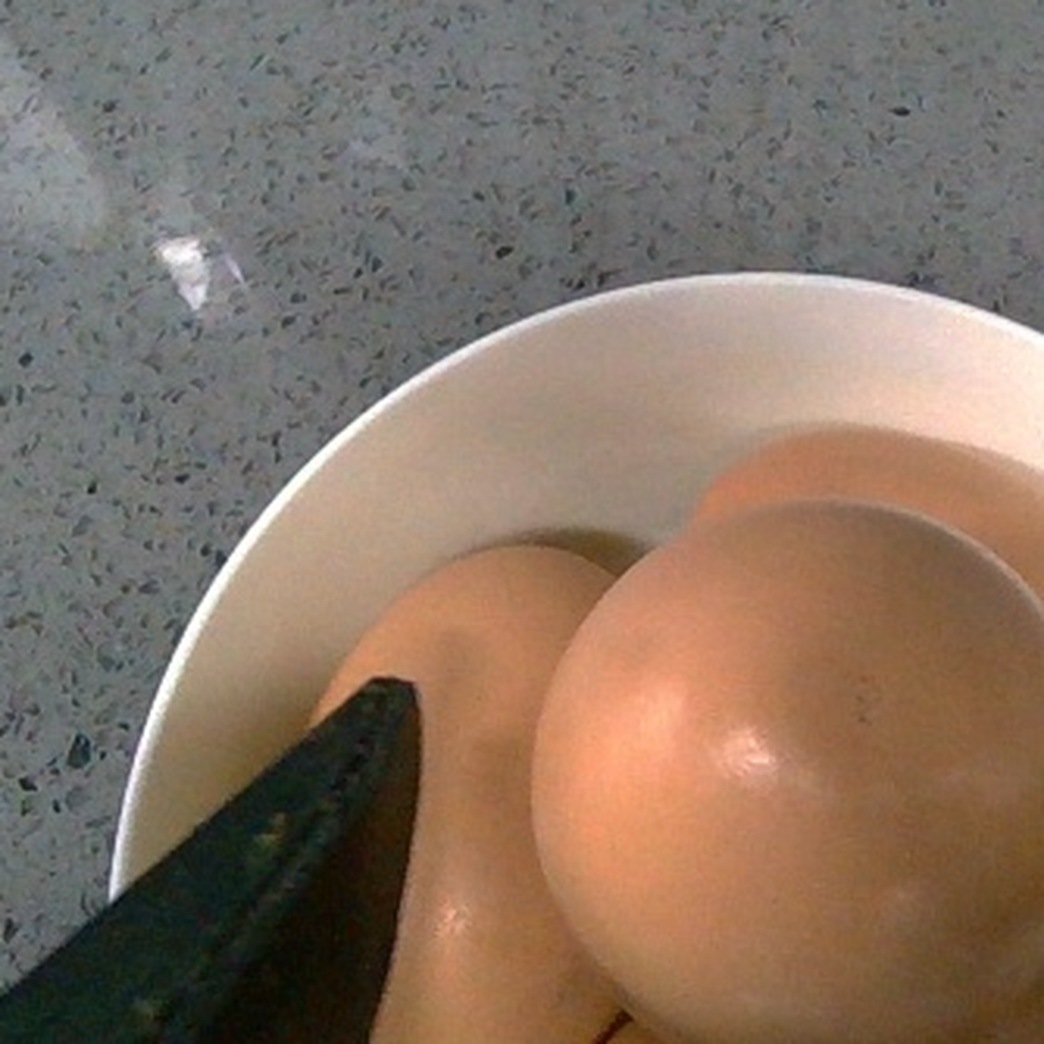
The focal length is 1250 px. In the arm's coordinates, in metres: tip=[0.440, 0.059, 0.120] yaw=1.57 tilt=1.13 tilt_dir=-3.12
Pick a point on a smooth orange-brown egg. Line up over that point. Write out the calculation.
Smooth orange-brown egg: pixel (817, 767)
Spot straight below the gripper: (797, 719)
Gap right in the image ≈ 0.000 m
Gap up in the image ≈ -0.011 m
Image right, in the arm's axes = (cos(yaw), sin(yaw)) = (cos(1.57), sin(1.57)) = (0.001, 1.000)
Image up, in the arm's axes = (-sin(yaw), cos(yaw)) = (-1.000, 0.001)
Move = gap right × image right + gap up × image up = 0.000 × (0.001, 1.000) + (-0.011) × (-1.000, 0.001) = (0.011, 0.000) m
Goal = tip + move = (0.440, 0.059) + (0.011, 0.000) = (0.451, 0.059) m
Distance to move = √(0.011² + 0.000²) = 0.011 m
Lined up before moving (within 0.02 m)? 0.011 < 0.02, so yes
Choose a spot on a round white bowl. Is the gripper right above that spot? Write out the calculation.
Round white bowl: pixel (589, 417)
Spot straight below the gripper: (797, 719)
Gap right in the image ≈ -0.021 m
Gap up in the image ≈ 0.041 m
Image right, in the arm's axes = (cos(yaw), sin(yaw)) = (cos(1.57), sin(1.57)) = (0.001, 1.000)
Image up, in the arm's axes = (-sin(yaw), cos(yaw)) = (-1.000, 0.001)
Move = gap right × image right + gap up × image up = -0.021 × (0.001, 1.000) + 0.041 × (-1.000, 0.001) = (-0.041, -0.021) m
Goal = tip + move = (0.440, 0.059) + (-0.041, -0.021) = (0.399, 0.038) m
Distance to move = √((-0.041)² + (-0.021)²) = 0.046 m
Lined up (within 0.02 m)? 0.046 ≥ 0.02, so no
